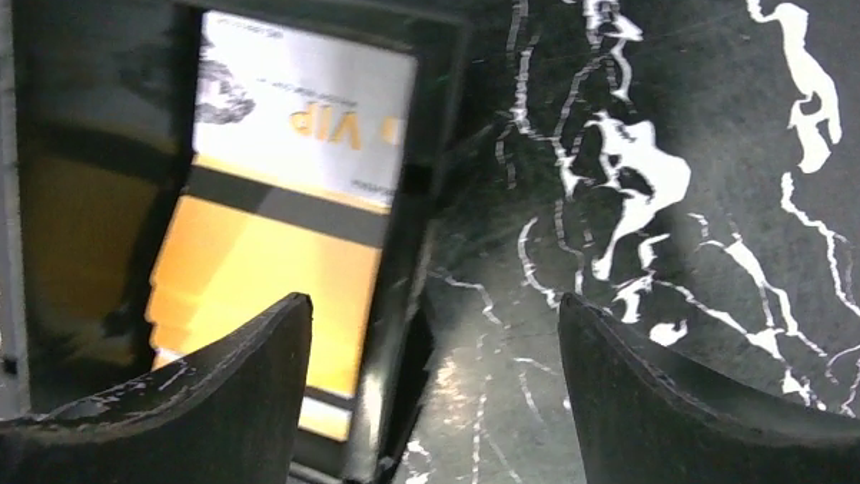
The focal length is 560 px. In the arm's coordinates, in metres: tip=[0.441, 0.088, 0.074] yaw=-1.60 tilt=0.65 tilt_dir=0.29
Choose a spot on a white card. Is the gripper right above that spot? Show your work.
White card: at (301, 118)
Where the gripper would land: (478, 246)
Error right in the picture ≈ -0.061 m
Error up in the picture ≈ 0.046 m
Picture right, in the arm's axes = (cos(yaw), sin(yaw)) = (cos(-1.60), sin(-1.60)) = (-0.029, -1.000)
Picture up, in the arm's axes = (-sin(yaw), cos(yaw)) = (1.000, -0.029)
Move = error right × picture right + error up × picture up = -0.061 × (-0.029, -1.000) + 0.046 × (1.000, -0.029) = (0.048, 0.060) m
Goal = tip + move = (0.441, 0.088) + (0.048, 0.060) = (0.489, 0.148) m
Distance to move = √(0.048² + 0.060²) = 0.077 m
Lined up (within 0.02 m)? 0.077 ≥ 0.02, so no
